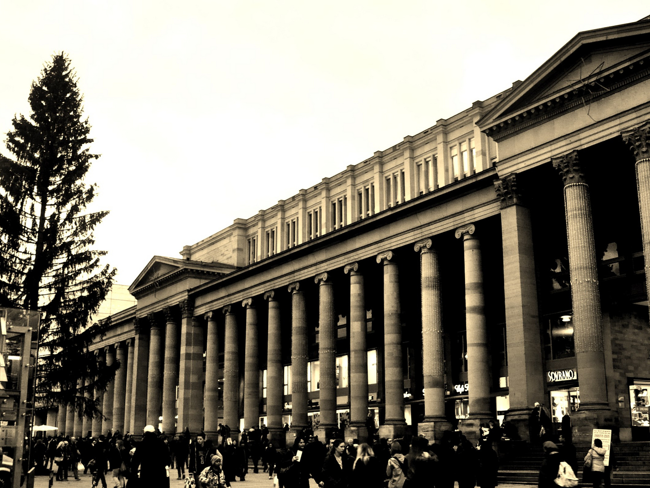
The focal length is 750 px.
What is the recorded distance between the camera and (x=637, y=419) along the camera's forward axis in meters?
32.7

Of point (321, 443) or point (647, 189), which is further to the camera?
point (647, 189)

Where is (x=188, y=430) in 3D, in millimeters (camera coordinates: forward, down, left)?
(54642, 13429, 9775)

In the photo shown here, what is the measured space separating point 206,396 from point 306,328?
13147mm

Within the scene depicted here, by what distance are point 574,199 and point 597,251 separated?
6.81 m

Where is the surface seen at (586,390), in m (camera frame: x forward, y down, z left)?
(27.50, 5.42, -9.67)

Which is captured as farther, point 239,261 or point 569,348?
point 239,261

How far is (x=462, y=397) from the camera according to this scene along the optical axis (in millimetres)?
42416

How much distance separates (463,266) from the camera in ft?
144

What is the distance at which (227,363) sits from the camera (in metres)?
54.9

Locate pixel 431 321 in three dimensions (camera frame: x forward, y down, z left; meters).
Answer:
(37.10, 3.85, -5.26)

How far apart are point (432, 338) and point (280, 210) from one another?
24024mm

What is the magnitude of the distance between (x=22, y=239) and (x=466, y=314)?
21397 mm

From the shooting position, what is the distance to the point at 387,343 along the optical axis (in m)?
39.7

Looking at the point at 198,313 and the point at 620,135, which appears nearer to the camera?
the point at 620,135

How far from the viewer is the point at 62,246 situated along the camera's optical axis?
37.1 metres

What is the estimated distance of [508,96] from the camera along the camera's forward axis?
31999 mm

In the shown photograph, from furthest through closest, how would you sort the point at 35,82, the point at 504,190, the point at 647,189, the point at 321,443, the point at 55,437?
the point at 55,437
the point at 35,82
the point at 504,190
the point at 647,189
the point at 321,443

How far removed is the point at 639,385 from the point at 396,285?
13.2m

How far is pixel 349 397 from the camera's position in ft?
168

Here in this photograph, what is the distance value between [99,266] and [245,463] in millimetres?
12825

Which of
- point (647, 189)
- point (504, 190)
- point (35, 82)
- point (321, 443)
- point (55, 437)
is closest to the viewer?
point (321, 443)

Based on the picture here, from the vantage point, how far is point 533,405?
3046cm
